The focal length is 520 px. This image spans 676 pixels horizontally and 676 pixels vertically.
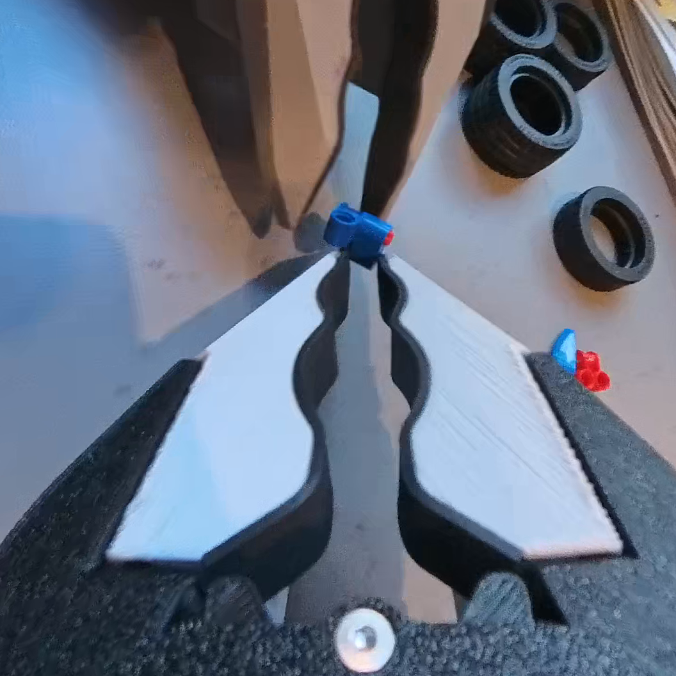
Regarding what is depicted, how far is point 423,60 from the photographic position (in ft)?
0.431

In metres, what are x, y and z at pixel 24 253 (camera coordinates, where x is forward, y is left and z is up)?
(0.135, 0.078, 0.022)

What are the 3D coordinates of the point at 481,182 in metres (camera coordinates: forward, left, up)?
(0.197, -0.058, 0.063)

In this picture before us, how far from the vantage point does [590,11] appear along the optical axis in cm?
22.6

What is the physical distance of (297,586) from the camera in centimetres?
14.2

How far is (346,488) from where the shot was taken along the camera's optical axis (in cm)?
15.3

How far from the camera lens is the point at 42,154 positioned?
0.463 feet

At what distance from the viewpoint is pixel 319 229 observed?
167mm

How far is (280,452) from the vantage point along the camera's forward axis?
0.079 metres

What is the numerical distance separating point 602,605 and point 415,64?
0.128 m

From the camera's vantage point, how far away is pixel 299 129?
11.9 centimetres

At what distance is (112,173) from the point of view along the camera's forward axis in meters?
0.147

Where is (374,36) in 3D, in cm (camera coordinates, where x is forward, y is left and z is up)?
(14.7, -1.2, 9.0)
